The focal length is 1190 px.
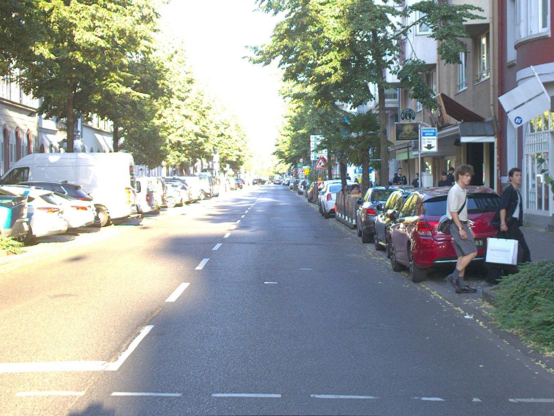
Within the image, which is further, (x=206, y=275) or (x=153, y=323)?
(x=206, y=275)

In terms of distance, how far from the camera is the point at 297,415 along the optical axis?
7.90 m

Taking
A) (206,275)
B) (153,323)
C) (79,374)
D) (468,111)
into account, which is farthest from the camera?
(468,111)

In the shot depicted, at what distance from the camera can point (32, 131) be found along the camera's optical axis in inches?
2295

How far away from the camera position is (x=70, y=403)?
827 centimetres

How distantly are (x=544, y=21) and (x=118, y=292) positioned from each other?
1785cm

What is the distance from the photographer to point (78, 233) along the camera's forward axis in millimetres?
35681

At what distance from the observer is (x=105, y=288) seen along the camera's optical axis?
17534 mm

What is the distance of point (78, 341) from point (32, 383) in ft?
8.35

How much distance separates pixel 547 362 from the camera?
10554 mm

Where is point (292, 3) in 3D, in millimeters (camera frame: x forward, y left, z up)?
(35651, -453, 6110)

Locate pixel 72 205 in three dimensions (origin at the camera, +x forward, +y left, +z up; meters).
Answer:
(31.04, 5.35, 0.07)

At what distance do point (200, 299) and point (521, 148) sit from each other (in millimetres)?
22984

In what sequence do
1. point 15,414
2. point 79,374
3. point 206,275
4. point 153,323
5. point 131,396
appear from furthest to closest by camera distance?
1. point 206,275
2. point 153,323
3. point 79,374
4. point 131,396
5. point 15,414

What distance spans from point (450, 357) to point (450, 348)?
43cm

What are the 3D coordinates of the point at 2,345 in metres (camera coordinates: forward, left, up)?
(11.39, 2.63, -1.31)

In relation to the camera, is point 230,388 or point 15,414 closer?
point 15,414

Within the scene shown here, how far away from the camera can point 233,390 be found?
8879 millimetres

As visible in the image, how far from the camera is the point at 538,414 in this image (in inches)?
323

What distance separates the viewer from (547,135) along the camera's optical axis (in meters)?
32.9

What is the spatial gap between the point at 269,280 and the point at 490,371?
921cm

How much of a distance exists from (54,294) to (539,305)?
7336mm

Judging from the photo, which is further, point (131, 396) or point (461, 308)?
point (461, 308)
